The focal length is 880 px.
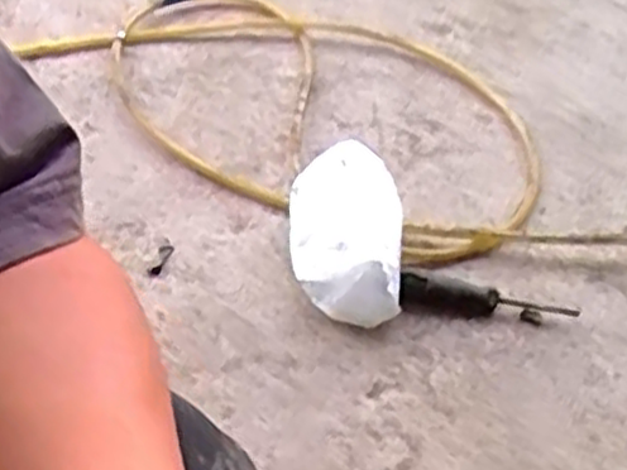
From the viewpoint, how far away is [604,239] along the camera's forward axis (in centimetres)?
90.7

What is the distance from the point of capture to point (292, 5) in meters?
1.17

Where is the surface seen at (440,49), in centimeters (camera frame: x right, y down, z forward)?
(16.4, -23.9, 113.7)

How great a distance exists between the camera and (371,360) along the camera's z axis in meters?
0.83

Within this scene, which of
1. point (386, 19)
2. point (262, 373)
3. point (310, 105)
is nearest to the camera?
point (262, 373)

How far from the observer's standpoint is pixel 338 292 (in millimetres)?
827

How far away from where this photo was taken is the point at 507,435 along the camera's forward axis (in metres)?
0.78

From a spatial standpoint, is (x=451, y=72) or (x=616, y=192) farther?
(x=451, y=72)

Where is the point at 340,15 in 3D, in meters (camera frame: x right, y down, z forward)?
(0.037, -0.299, 1.205)

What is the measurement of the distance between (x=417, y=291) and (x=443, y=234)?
93 millimetres

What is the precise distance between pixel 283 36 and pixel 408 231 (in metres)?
0.37

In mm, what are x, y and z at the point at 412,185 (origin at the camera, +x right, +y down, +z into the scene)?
(111, -56, 989)

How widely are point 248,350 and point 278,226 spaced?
6.01 inches

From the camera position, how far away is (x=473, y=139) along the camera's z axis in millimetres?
1027

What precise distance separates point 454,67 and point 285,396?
1.625 feet

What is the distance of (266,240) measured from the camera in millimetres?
931

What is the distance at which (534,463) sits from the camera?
0.76 meters

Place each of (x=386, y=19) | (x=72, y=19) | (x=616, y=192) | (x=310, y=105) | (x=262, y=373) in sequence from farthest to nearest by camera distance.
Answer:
1. (x=72, y=19)
2. (x=386, y=19)
3. (x=310, y=105)
4. (x=616, y=192)
5. (x=262, y=373)

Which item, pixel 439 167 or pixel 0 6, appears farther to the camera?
pixel 0 6

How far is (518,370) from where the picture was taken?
2.723ft

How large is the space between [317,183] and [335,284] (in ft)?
0.41

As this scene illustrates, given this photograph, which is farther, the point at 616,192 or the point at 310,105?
the point at 310,105

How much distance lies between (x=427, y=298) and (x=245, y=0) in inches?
22.07
